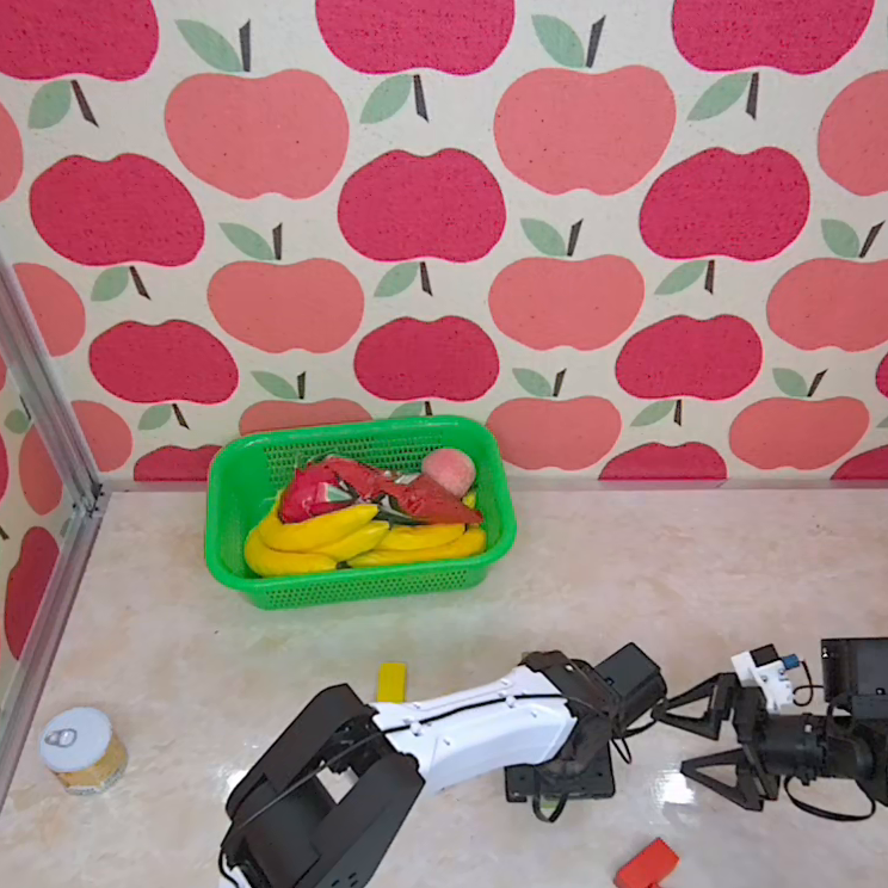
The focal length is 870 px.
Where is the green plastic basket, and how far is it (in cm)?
(251, 464), 115.3 cm
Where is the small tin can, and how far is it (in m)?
(80, 745), 0.918 m
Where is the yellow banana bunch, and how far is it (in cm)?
(333, 540), 106.4 cm
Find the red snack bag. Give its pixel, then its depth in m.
(338, 485), 1.101 m
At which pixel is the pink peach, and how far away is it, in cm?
(454, 467), 115.6 cm
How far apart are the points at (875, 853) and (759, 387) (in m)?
0.590
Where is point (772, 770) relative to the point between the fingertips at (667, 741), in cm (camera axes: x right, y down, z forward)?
7.9, 1.2, -7.5
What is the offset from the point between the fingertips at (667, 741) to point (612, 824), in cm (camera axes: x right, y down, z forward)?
-4.9, 9.4, 3.7
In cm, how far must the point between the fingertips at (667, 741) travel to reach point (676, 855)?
11.6
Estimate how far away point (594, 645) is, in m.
1.072
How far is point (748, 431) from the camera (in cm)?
121.0
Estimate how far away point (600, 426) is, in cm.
121.1
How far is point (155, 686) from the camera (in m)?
1.033
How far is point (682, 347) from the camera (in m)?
1.117
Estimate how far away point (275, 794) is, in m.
0.560
